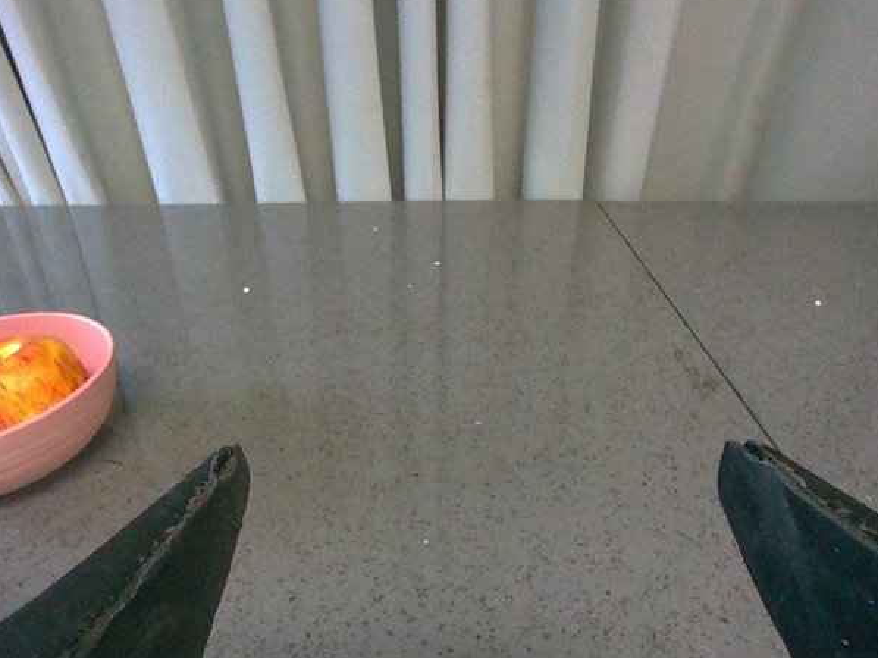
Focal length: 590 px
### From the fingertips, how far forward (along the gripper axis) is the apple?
The apple is 17.5 centimeters ahead.

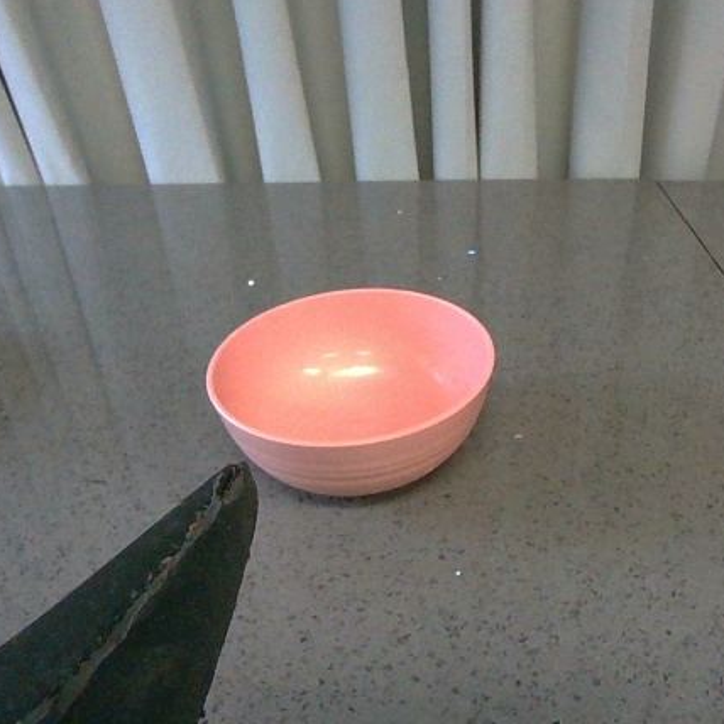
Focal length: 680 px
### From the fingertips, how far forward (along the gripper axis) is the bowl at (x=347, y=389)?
The bowl at (x=347, y=389) is 24.2 centimeters ahead.

